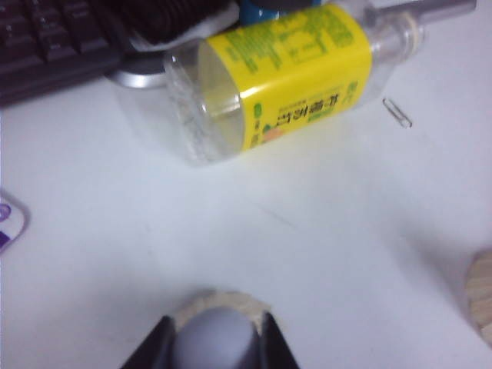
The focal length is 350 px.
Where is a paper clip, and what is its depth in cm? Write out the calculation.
Location: (397, 113)
Endpoints: (383, 98), (411, 128)
Apparent size = √((411 - 383)² + (128 - 98)²) = 41 px
Actual size ≈ 2.9 cm
Distance from the camera = focal length · actual size / apparent size = 350 · 2.9 / 41 = 24.8 cm
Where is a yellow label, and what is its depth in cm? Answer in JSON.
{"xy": [284, 77], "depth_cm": 17.8}
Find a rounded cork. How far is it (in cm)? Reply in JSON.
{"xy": [214, 341], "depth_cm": 8.9}
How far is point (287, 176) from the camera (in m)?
0.21
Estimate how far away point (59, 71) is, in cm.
20.5
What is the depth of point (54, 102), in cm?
22.3
